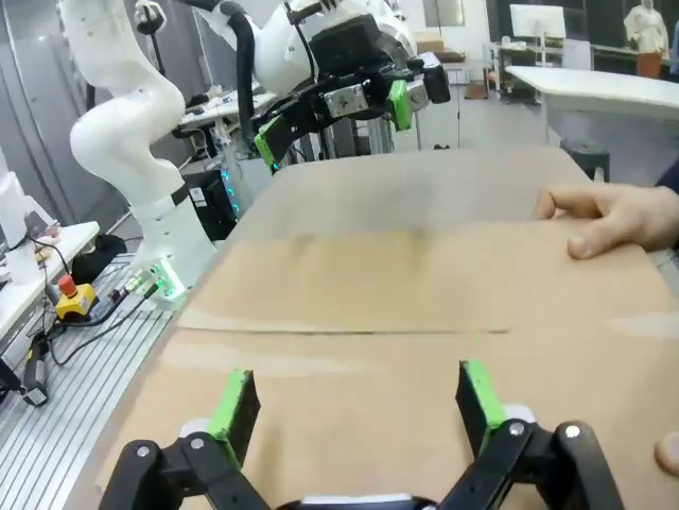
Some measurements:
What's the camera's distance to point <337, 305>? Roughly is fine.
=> 0.25 meters
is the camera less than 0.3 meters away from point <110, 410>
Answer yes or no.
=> No
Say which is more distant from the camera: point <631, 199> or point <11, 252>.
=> Point <11, 252>
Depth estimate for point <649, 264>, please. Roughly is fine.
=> 0.22 meters
